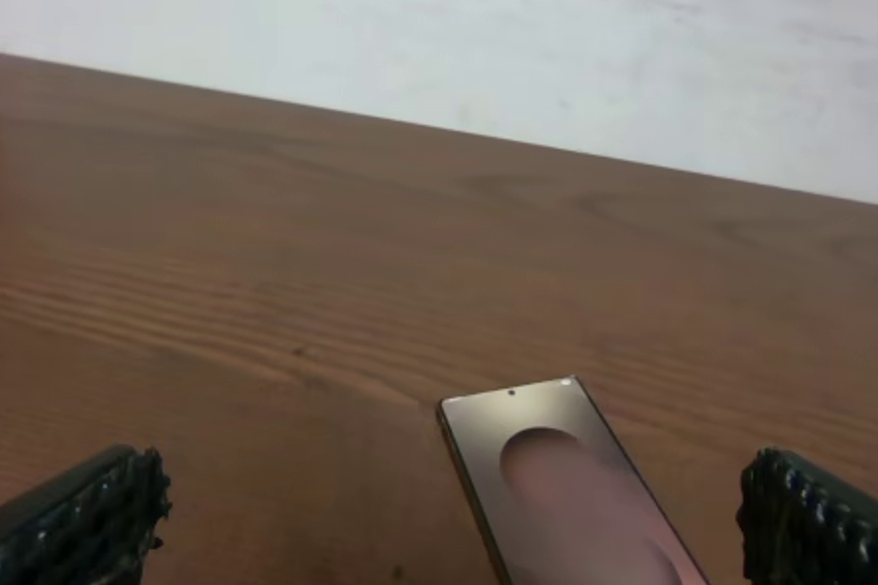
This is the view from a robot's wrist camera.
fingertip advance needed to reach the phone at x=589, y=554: 10.5 cm
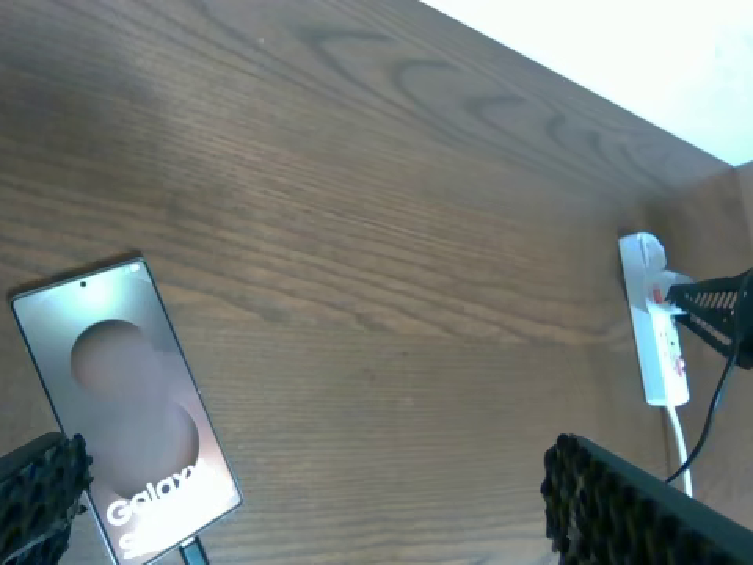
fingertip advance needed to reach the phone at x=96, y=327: 17.6 cm
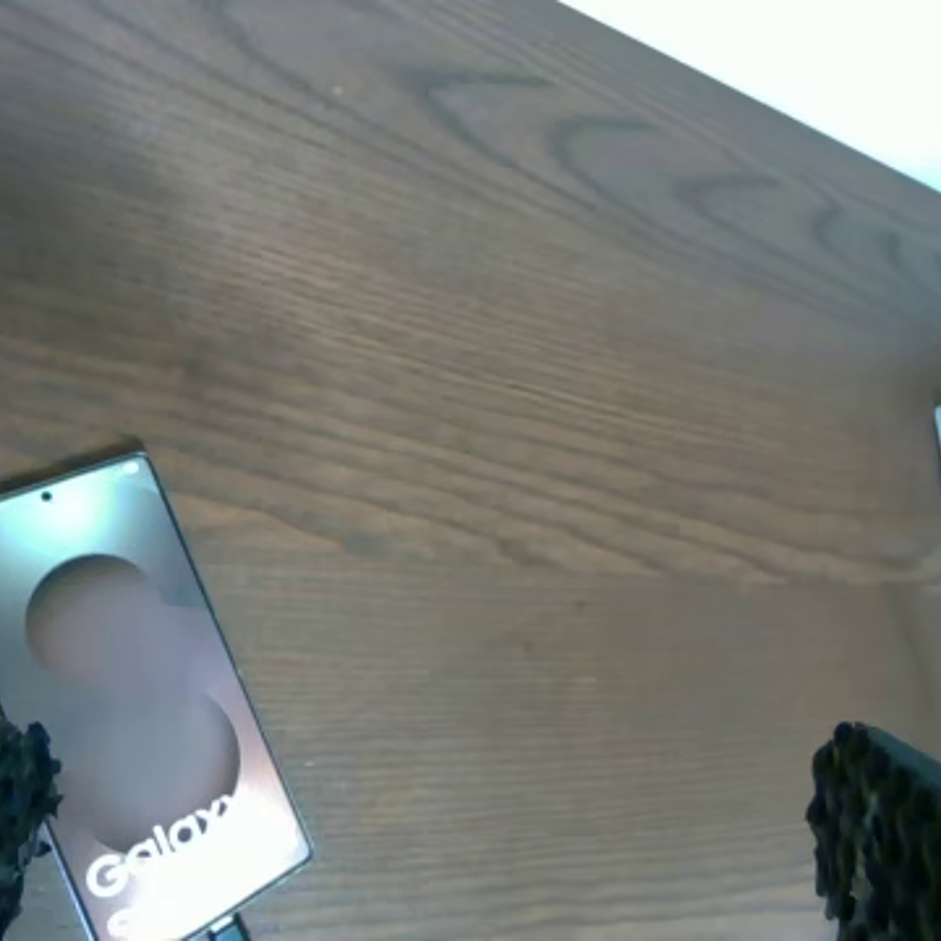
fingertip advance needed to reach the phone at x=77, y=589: 17.1 cm
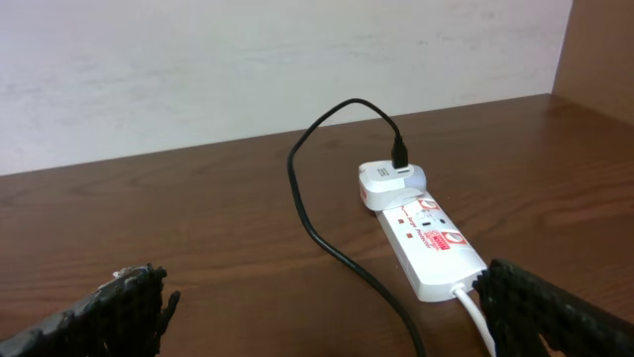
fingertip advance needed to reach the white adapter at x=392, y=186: 23.2 cm
